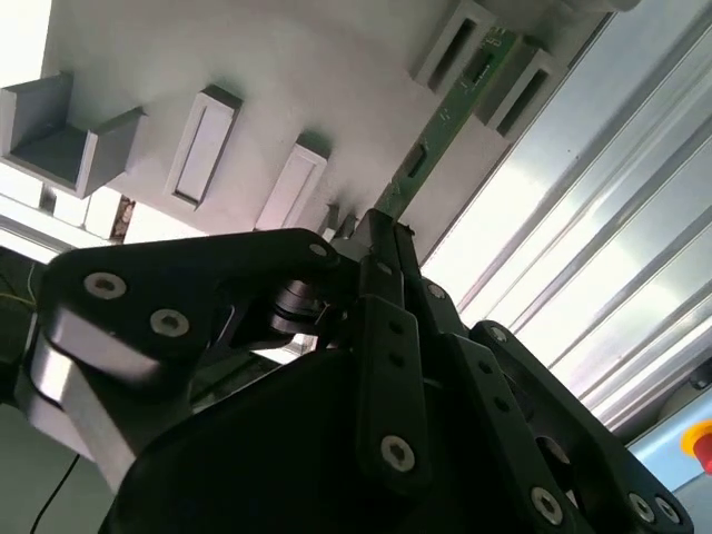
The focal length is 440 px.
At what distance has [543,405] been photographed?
0.106 meters

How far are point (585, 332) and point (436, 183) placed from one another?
14.6 cm

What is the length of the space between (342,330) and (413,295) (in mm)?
30

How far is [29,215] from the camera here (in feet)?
0.817

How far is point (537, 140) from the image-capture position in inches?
8.55

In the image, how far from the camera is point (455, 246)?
250 millimetres

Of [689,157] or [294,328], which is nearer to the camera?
[294,328]

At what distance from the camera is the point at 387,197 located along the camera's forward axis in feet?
0.554

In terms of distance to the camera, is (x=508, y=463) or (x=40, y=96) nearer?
(x=508, y=463)

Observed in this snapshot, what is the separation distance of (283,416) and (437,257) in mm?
195

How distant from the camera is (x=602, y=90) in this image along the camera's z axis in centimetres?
20.4

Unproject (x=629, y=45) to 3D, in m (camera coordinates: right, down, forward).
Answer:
(0.122, -0.098, 0.194)

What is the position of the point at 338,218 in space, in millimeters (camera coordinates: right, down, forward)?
(-8, -24, 233)

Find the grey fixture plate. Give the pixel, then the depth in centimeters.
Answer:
[279,67], 19.7 centimeters

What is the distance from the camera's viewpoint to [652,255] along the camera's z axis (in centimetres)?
24.8

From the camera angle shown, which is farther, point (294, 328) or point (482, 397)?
point (294, 328)

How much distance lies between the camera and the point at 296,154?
20.7 cm
